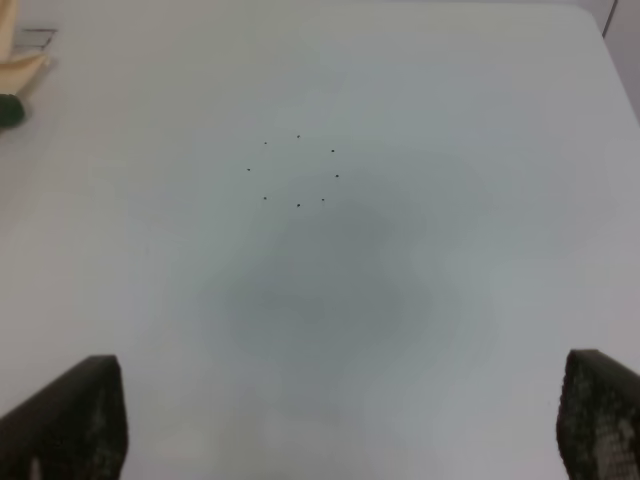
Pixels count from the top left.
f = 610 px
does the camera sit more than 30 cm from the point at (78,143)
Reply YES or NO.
YES.
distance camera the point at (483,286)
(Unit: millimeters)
Around 423 mm.
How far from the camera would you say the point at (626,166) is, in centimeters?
Somewhere near 50.9 cm.
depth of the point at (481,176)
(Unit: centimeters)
The point at (481,176) sits about 49.6 cm away.
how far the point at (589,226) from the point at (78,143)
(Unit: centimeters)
~41.1 cm
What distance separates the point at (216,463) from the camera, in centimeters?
33.9 cm or so.
